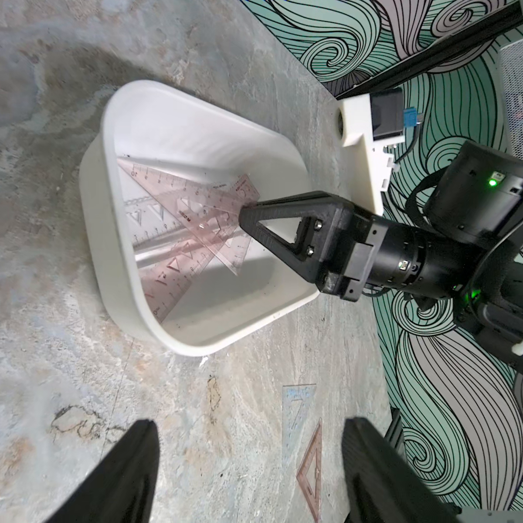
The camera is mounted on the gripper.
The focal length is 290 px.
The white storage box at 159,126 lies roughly 20.9 centimeters from the fingertips.
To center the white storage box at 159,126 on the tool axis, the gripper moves 6.9 centimeters left and 7.7 centimeters up.
